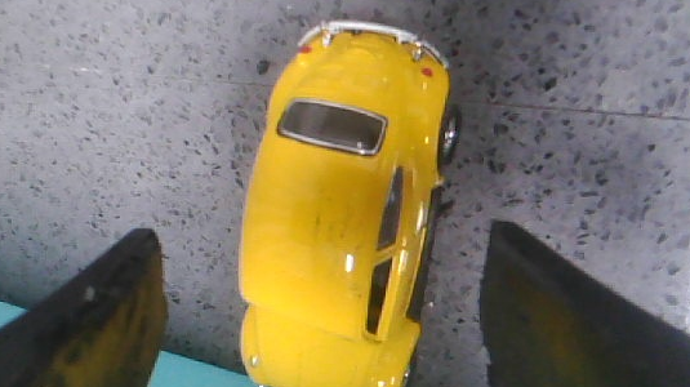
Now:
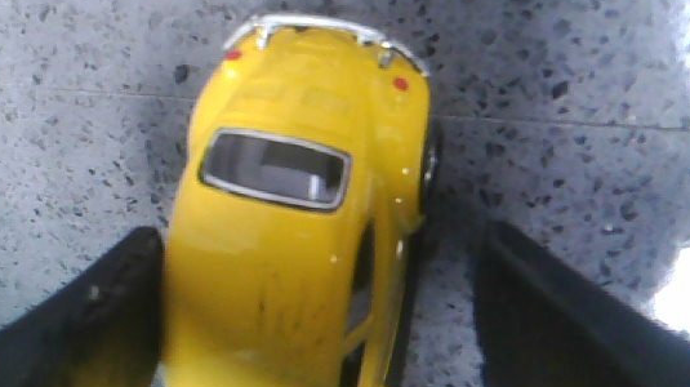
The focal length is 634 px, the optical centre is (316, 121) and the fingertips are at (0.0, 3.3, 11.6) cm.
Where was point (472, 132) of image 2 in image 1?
[484, 115]
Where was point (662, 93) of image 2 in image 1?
[626, 87]
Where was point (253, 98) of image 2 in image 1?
[319, 78]
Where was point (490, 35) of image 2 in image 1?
[499, 42]
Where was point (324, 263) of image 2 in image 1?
[364, 192]
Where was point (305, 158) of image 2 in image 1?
[355, 119]
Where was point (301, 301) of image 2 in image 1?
[346, 218]
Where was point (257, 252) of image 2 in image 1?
[316, 182]
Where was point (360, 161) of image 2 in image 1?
[394, 124]
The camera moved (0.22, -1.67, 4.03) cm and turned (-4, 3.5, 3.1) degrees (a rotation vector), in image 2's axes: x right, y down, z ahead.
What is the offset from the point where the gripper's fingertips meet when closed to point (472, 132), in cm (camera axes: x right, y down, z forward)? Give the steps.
Same point in image 1: (484, 115)
Lens distortion: small
Corrected for the turn = (484, 115) rotated by (4, -3.5, -3.1) degrees = (442, 63)
Parallax in y = 63 - 132 = -69 px
Pixels from centre = 63 - 121 = -58 px
Depth = (focal length * move down - pixels from centre * move ahead) / parallax = (634 * (-1.67) - (-58) * 4.03) / (-69) = (-1058.78 - (-233.74)) / (-69) = -825.04 / (-69) = 12.0 cm
Right of the camera = (x - centre x) * depth / focal length = (472 - 316) * 12.0 / 634 = 3.0 cm
Down from the camera = (y - centre y) * depth / focal length = (132 - 121) * 12.0 / 634 = 0.2 cm
Offset = (right, down, depth) - fingertips = (3.0, 0.2, 12.0) - (0.0, 3.3, 11.6) = (3.0, -3.1, 0.4) cm
Would closing now pinch that exact spot? no
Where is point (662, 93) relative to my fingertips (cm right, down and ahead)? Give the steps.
Same point in image 1: (626, 87)
Lens distortion: small
Corrected for the turn = (626, 87) rotated by (4, -3.5, -3.1) degrees = (578, 29)
Parallax in x = 578 - 662 = -84 px
Pixels from centre = 578 - 316 = 262 px
Depth = (focal length * move right - pixels from centre * move ahead) / parallax = (634 * 0.22 - 262 * 4.03) / (-84) = (139.48 - 1055.86) / (-84) = -916.38 / (-84) = 10.9 cm
Right of the camera = (x - centre x) * depth / focal length = (662 - 316) * 10.9 / 634 = 5.9 cm
Down from the camera = (y - centre y) * depth / focal length = (93 - 121) * 10.9 / 634 = -0.5 cm
Offset = (right, down, depth) - fingertips = (5.9, -0.5, 10.9) - (0.0, 3.3, 11.6) = (5.9, -3.8, -0.7) cm
Would closing now pinch that exact spot? no
